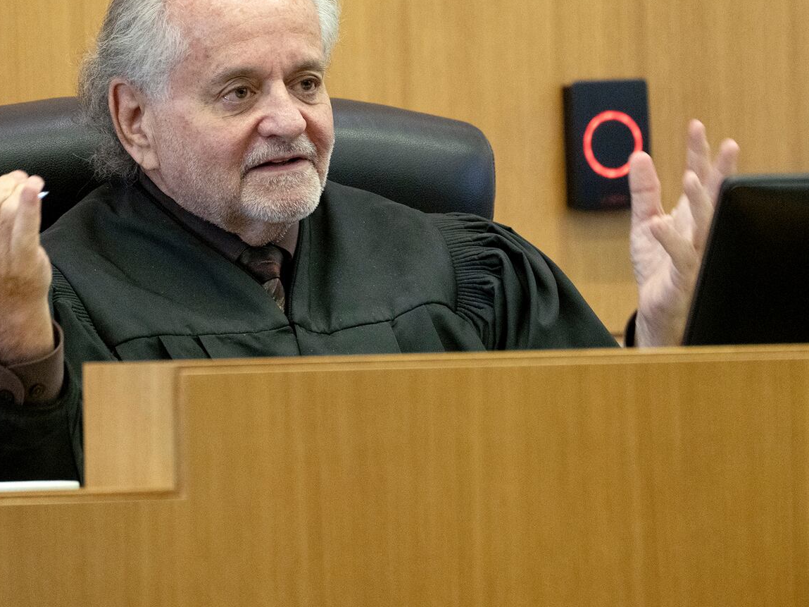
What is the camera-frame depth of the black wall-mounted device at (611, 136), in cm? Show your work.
Opposite edges: (605, 80), (609, 209)
Real size across the line of sight ≈ 13.1 cm
Apparent size = √((609 − 605)² + (209 − 80)²) = 129 px
Focal length ≈ 5690 px
Distance = focal length × real size / apparent size = 5690 × 13.1 / 129 = 577.8 cm
